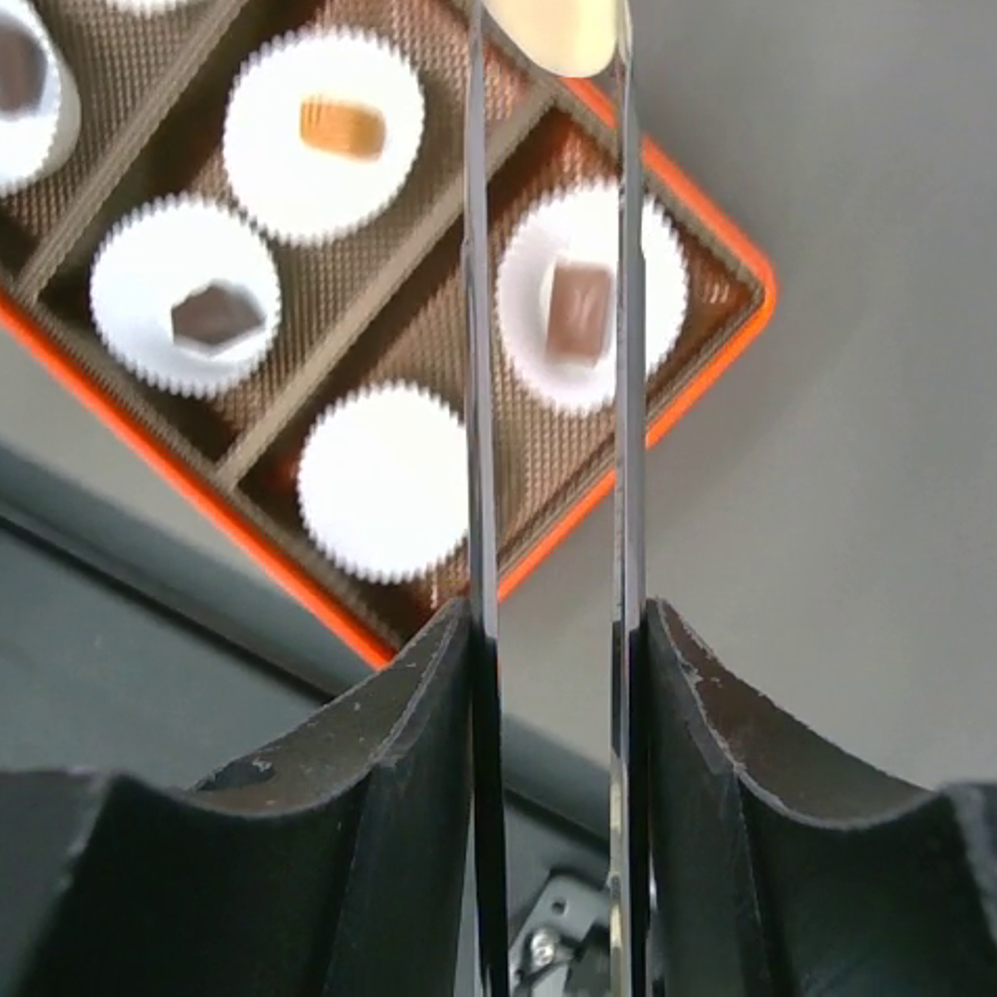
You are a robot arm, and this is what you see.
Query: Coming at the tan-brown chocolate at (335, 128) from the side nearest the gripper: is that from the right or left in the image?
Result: Right
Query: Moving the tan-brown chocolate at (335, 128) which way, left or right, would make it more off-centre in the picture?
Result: Left
